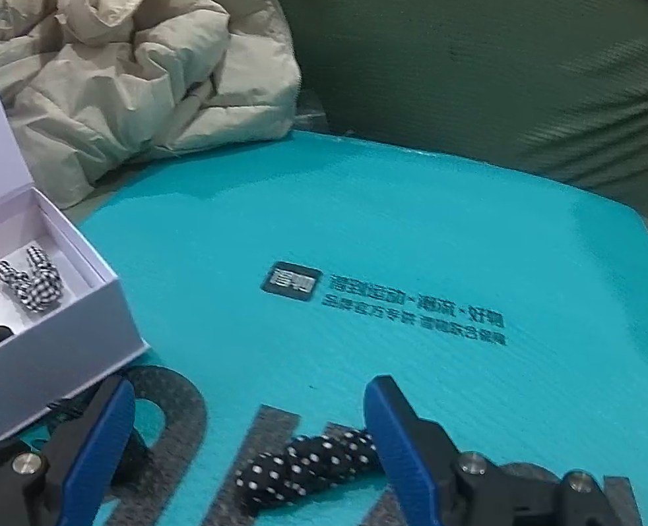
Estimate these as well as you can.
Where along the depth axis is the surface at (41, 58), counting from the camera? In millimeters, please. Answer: 377 mm
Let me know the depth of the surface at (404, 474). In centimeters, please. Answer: 8.6 cm
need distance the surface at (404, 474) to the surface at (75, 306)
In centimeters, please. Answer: 18.3 cm
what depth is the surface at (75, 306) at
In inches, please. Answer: 7.3 in
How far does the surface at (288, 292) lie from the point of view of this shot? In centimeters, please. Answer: 29.8 cm
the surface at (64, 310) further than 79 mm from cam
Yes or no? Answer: yes
